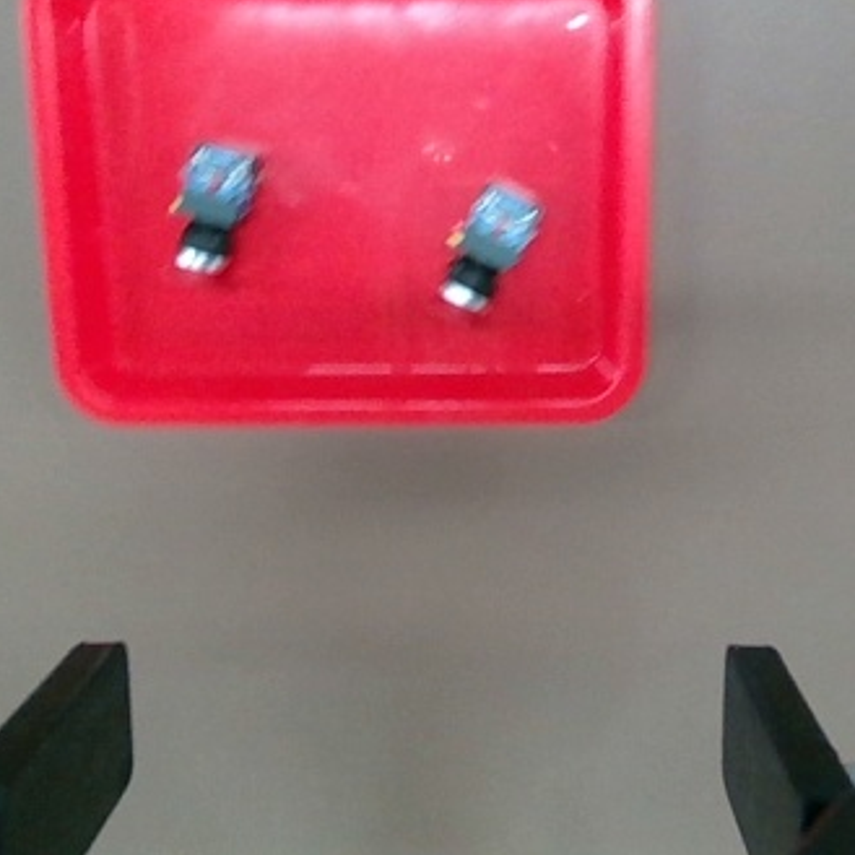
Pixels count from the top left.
Query: How far does the hand need to go straight ahead to be even with the red tray @ (x=344, y=354), in meters? Format: JSON
Result: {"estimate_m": 0.427}
Query: Relative to my fingertips, how far to the side is the red tray @ (x=344, y=354), in meters? Format: JSON Use signs: + is right.
Result: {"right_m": -0.078}
